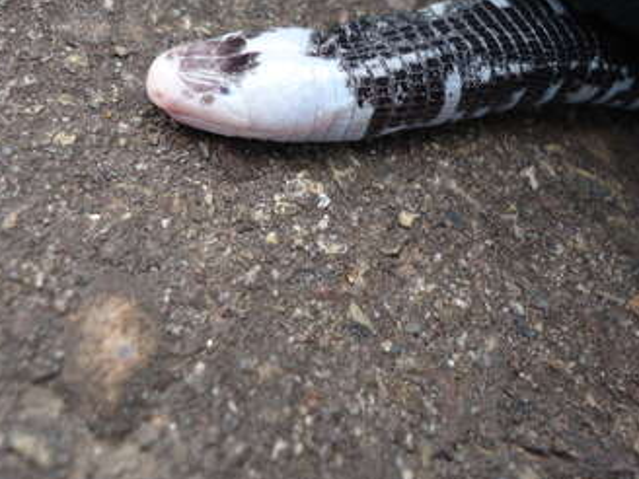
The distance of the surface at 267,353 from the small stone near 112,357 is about twenty-two millimetres.
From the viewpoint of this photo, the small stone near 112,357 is one hundred sixty-one millimetres away.
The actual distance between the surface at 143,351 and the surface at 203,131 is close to thirty-nine millimetres.
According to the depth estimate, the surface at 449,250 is one hundred eighty-four millimetres from the camera.
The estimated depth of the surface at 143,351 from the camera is one hundred sixty-two millimetres.
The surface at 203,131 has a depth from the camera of one hundred eighty-five millimetres.
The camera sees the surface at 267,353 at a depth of one hundred sixty-six millimetres.
